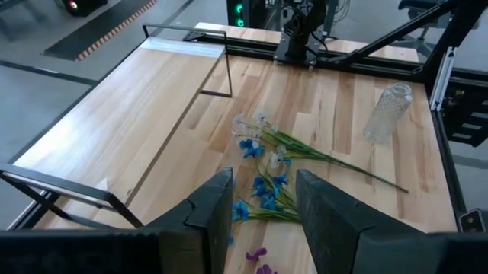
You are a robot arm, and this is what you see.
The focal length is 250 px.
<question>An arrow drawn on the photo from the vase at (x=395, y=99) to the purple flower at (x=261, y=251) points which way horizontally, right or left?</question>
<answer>left</answer>
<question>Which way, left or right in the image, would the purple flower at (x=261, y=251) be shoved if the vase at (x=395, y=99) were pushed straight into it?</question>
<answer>left</answer>
